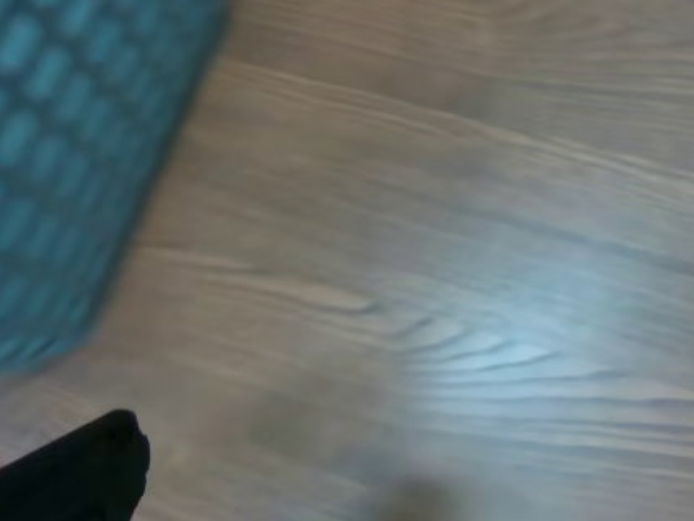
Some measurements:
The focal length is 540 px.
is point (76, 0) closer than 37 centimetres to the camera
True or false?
True.
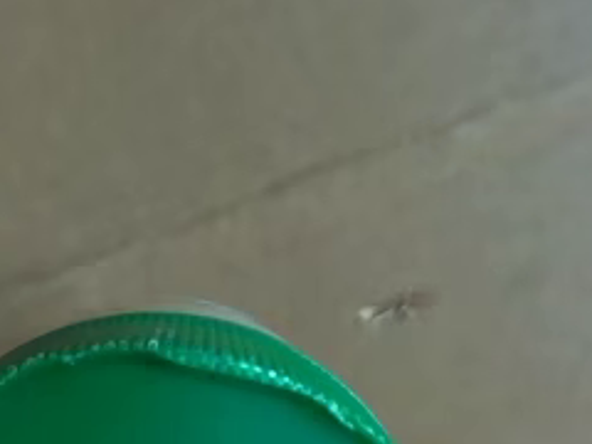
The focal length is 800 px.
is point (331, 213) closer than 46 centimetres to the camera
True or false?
True.
